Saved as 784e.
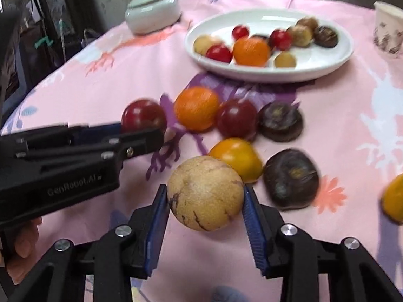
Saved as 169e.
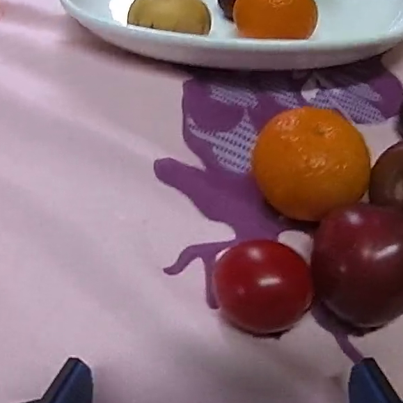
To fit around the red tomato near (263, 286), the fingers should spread 1.2 in.
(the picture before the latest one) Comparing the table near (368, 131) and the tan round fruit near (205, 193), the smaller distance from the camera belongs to the tan round fruit.
